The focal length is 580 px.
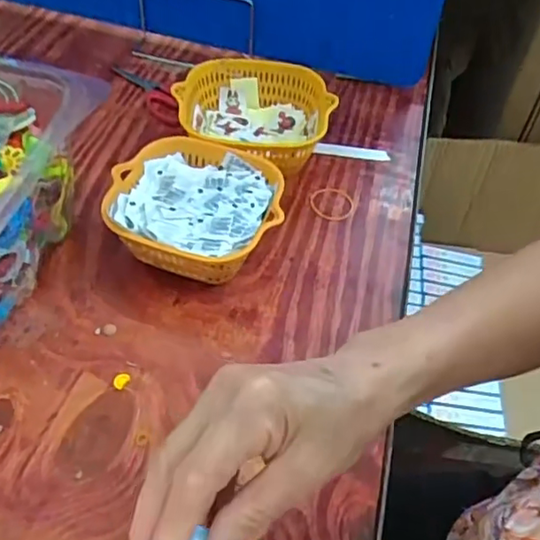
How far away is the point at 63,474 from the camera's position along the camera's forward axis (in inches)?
15.87

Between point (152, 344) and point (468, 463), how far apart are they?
1.182ft

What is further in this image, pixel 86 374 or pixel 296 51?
pixel 296 51

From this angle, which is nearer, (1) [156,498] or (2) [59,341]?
(1) [156,498]

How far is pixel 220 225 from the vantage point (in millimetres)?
494

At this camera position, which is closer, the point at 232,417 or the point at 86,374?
the point at 232,417

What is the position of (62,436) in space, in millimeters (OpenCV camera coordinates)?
(-149, 120, 421)

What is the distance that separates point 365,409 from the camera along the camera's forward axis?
27.3cm

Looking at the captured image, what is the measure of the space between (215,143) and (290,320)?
0.592ft

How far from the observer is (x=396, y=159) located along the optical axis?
0.654 m

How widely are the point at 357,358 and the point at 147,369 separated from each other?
0.222 metres

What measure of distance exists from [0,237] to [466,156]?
2.158 feet

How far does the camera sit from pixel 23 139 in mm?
474

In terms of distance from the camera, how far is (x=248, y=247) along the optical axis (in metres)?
0.476

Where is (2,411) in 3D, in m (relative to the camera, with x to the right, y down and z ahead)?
(-0.196, 0.104, 0.430)

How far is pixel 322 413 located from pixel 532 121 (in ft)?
2.613

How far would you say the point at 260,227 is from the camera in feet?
1.590

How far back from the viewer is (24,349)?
463 millimetres

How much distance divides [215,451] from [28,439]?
24.0 cm

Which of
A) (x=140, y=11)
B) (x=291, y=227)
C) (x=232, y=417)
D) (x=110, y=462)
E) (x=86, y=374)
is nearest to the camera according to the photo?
(x=232, y=417)

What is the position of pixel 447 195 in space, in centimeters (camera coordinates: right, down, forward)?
(27.0, -11.4, 88.5)

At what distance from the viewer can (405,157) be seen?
658 mm

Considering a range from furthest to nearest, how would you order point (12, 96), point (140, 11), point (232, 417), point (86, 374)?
point (140, 11)
point (12, 96)
point (86, 374)
point (232, 417)
